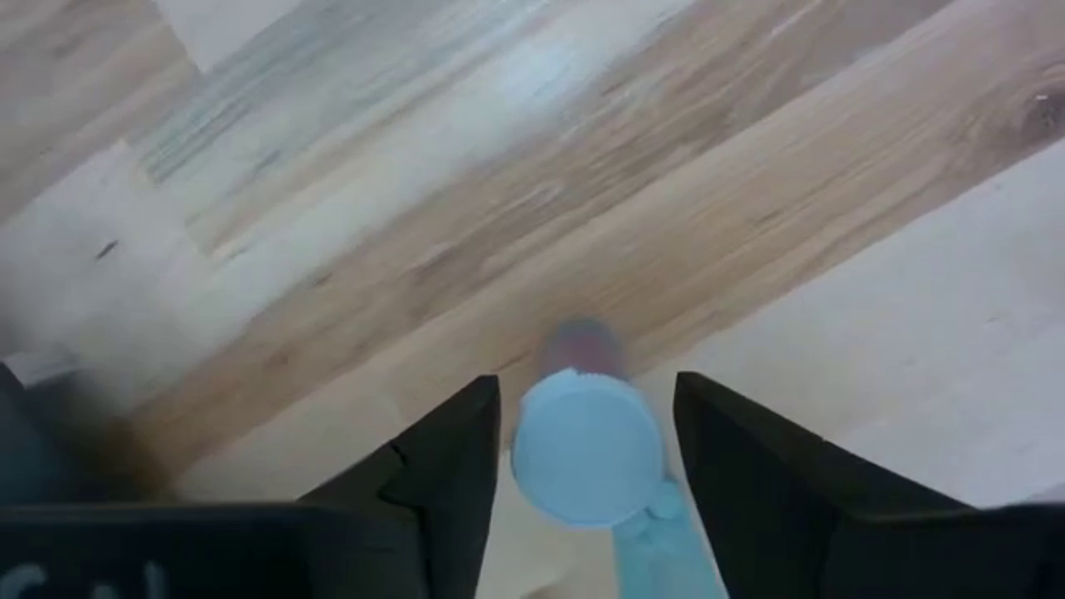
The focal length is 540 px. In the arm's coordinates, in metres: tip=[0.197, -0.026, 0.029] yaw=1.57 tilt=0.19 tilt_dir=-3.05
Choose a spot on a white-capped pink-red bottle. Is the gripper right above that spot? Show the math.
White-capped pink-red bottle: pixel (583, 450)
Spot straight below the gripper: (587, 398)
Gap right in the image ≈ -0.002 m
Gap up in the image ≈ -0.002 m
Image right, in the arm's axes = (cos(yaw), sin(yaw)) = (cos(1.57), sin(1.57)) = (0.001, 1.000)
Image up, in the arm's axes = (-sin(yaw), cos(yaw)) = (-1.000, 0.001)
Move = gap right * image right + gap up * image up = -0.002 * (0.001, 1.000) + (-0.002) * (-1.000, 0.001) = (0.002, -0.002) m
Goal = tip + move = (0.197, -0.026) + (0.002, -0.002) = (0.199, -0.028) m
Distance to move = sqrt(0.002^2 + (-0.002)^2) = 0.003 m
Lined up (within 0.02 m)? 0.003 < 0.02, so yes
